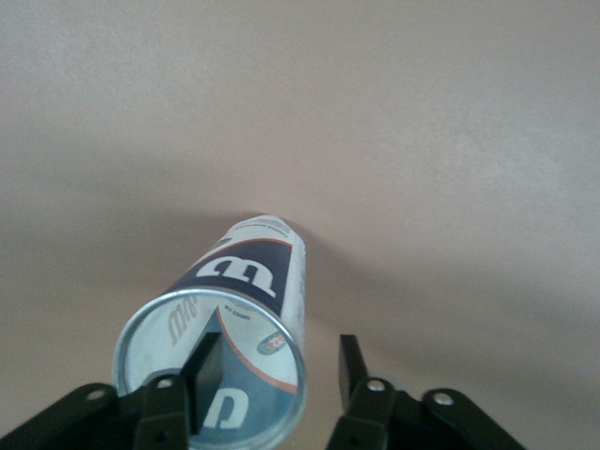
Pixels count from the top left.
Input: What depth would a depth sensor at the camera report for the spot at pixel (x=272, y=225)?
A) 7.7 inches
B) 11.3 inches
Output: B)
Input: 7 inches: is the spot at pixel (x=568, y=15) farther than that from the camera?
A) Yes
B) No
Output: A)
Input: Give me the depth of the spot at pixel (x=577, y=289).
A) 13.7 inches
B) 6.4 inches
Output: A)
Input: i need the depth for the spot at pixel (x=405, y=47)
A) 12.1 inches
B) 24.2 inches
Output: A)
